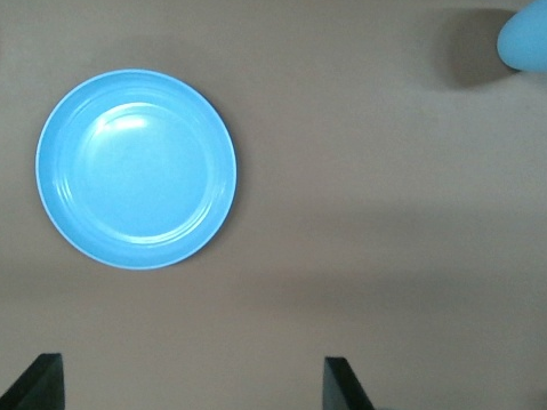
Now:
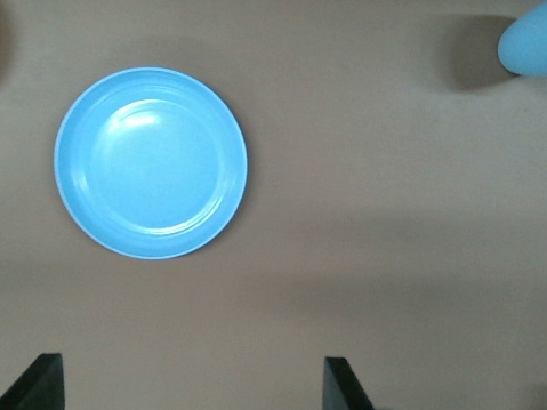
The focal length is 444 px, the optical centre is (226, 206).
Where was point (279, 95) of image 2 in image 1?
[269, 96]
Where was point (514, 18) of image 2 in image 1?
[514, 12]
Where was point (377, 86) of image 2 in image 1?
[371, 85]
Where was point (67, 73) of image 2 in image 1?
[48, 77]
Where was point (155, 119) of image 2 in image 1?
[141, 123]
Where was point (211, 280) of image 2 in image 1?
[203, 289]
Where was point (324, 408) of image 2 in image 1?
on the gripper
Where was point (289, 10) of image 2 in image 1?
[278, 7]
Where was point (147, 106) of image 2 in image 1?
[132, 110]
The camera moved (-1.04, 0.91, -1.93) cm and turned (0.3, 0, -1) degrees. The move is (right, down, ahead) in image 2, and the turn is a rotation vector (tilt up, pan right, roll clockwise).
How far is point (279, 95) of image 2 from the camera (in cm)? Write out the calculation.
Match in image 1: (269, 96)
Lens distortion: small
Without the rotation = (269, 96) rotated by (-0.3, 0, 1) degrees = (271, 99)
Parallax in x = 271 - 279 = -8 px, too small to triangulate
Depth by eye ~ 47.1 cm
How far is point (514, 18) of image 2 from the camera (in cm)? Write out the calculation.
Match in image 1: (514, 12)
Lens distortion: small
Without the rotation = (514, 12) rotated by (-0.3, 0, 1) degrees = (517, 20)
Parallax in x = 517 - 514 = 3 px, too small to triangulate
Depth by eye ~ 45.8 cm
